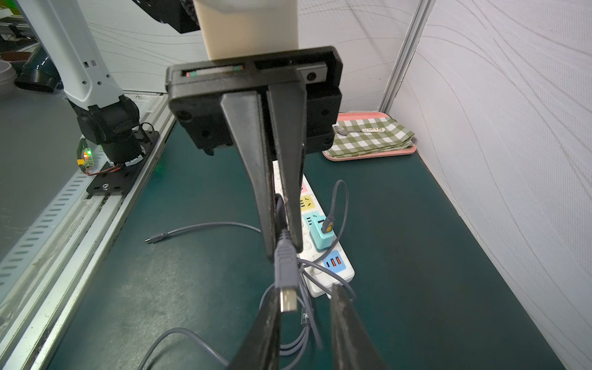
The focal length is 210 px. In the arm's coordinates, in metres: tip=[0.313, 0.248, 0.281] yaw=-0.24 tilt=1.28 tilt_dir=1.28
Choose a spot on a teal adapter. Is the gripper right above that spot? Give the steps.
Teal adapter: at (321, 238)
Going straight down, the gripper lands: below the image
Offset right in the image ≈ 0.066 m
Offset up in the image ≈ 0.157 m
Image right, in the arm's axes = (cos(yaw), sin(yaw)) = (cos(-0.24), sin(-0.24)) = (0.971, -0.238)
Image up, in the arm's axes = (-sin(yaw), cos(yaw)) = (0.238, 0.971)
Move = offset right · image right + offset up · image up = 0.066 · (0.971, -0.238) + 0.157 · (0.238, 0.971) = (0.101, 0.137) m
New position = tip + move = (0.313, 0.248) + (0.101, 0.137) = (0.414, 0.385) m
Length of the move = √(0.101² + 0.137²) = 0.170 m
Lined up (within 0.02 m)? 0.170 ≥ 0.02, so no
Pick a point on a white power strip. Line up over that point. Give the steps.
White power strip: at (309, 204)
Going straight down, the gripper lands: below the image
Offset right in the image ≈ 0.054 m
Offset up in the image ≈ 0.256 m
Image right, in the arm's axes = (cos(yaw), sin(yaw)) = (cos(-0.24), sin(-0.24)) = (0.971, -0.238)
Image up, in the arm's axes = (-sin(yaw), cos(yaw)) = (0.238, 0.971)
Move = offset right · image right + offset up · image up = 0.054 · (0.971, -0.238) + 0.256 · (0.238, 0.971) = (0.113, 0.236) m
New position = tip + move = (0.313, 0.248) + (0.113, 0.236) = (0.426, 0.484) m
Length of the move = √(0.113² + 0.236²) = 0.262 m
Lined up already (within 0.02 m)? 0.262 ≥ 0.02, so no
